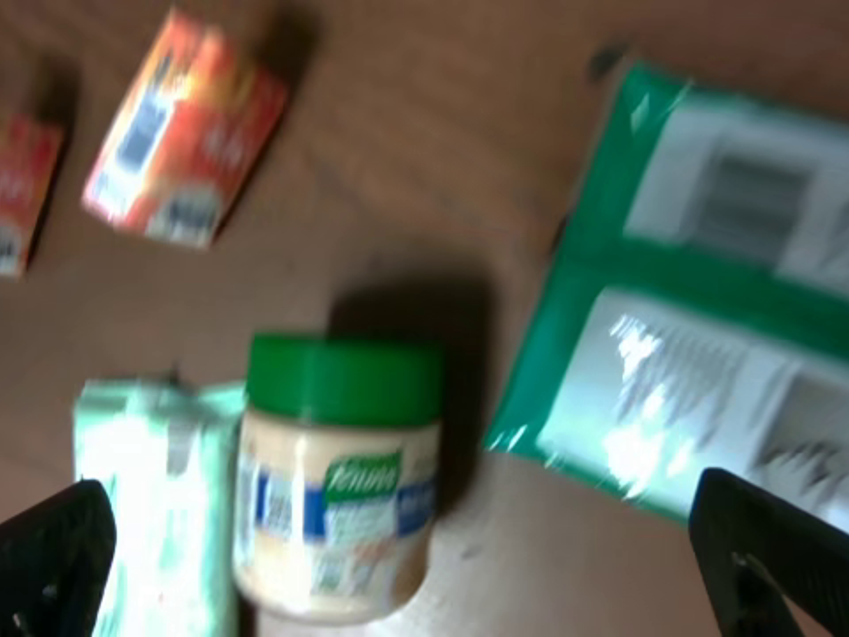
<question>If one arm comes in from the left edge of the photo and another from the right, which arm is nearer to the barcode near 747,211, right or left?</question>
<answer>Right</answer>
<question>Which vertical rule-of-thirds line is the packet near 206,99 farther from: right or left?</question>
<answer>Right</answer>
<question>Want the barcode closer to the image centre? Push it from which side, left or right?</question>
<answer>Right</answer>
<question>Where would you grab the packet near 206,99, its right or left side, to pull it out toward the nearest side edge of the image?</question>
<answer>Left</answer>
